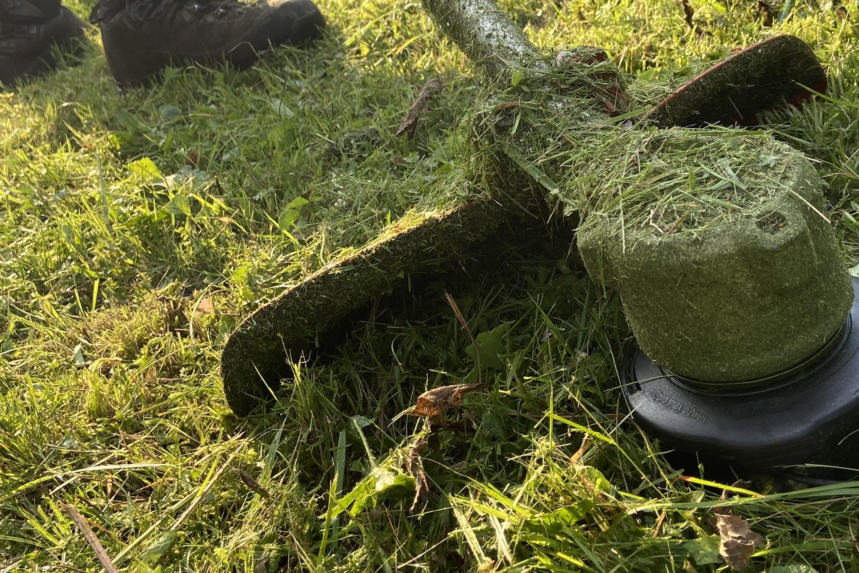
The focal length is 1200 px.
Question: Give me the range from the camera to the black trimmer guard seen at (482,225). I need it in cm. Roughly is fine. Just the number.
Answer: 72

